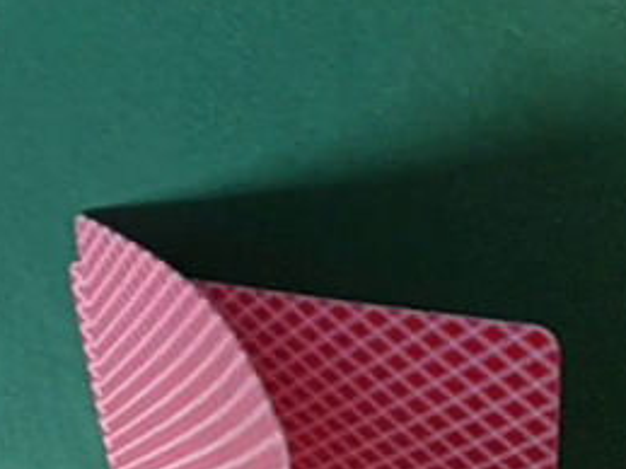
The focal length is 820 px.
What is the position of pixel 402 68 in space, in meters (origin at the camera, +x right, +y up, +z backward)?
(0.011, 0.019, -0.094)

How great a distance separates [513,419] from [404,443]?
17 mm

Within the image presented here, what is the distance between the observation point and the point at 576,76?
3.25 inches

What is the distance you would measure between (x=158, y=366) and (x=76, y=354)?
27 mm

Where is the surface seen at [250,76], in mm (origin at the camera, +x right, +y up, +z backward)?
(-8, 21, -107)

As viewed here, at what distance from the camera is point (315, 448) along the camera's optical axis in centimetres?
11.9

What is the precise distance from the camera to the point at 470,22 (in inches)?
3.45

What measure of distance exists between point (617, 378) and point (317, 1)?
0.188ft

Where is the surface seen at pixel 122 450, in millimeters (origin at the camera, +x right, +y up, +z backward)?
(-35, -41, -147)

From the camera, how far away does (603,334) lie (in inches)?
3.50

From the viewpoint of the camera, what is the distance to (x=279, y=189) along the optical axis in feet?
0.361

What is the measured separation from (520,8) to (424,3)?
0.038 feet

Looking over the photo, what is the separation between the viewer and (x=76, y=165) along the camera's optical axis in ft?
0.439

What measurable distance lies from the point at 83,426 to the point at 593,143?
114 mm

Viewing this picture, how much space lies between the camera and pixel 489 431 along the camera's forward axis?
0.331 feet

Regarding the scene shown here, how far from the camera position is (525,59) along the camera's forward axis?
85mm

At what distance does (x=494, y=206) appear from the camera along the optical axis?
3.64 inches
